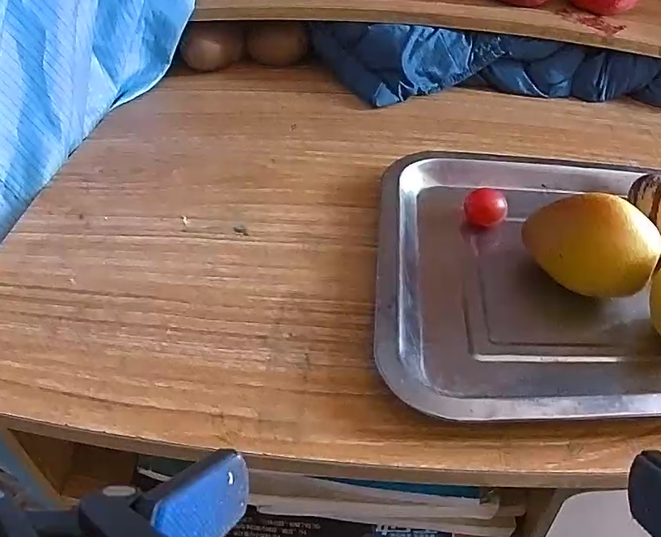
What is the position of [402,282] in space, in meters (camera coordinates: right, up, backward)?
(0.036, -0.007, -0.296)

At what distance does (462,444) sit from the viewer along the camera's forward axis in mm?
237

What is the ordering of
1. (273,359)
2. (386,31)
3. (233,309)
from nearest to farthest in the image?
(273,359) → (233,309) → (386,31)

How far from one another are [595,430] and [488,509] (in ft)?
0.355

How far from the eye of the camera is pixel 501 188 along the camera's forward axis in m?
0.374

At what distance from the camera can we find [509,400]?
237 mm

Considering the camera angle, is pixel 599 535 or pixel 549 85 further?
pixel 549 85

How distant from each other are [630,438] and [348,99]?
0.346m

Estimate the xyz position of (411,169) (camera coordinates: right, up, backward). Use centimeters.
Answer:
(5.0, 6.2, -37.2)

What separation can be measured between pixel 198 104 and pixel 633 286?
1.196 feet

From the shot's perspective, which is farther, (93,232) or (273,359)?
(93,232)

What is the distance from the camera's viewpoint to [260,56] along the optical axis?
1.713ft

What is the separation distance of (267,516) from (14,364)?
0.593 ft

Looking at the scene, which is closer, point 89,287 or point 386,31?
point 89,287

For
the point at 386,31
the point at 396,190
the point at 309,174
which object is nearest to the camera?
the point at 396,190

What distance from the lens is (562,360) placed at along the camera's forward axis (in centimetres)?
26.8

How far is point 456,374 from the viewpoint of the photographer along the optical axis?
10.49 inches

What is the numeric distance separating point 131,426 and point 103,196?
19.0 cm

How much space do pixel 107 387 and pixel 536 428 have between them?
19.7 cm

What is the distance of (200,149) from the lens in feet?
1.387

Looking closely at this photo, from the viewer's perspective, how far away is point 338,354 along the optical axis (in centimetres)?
27.7

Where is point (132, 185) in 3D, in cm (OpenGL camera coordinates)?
(-13.6, 5.7, -39.3)

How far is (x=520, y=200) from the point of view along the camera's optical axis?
36.3cm
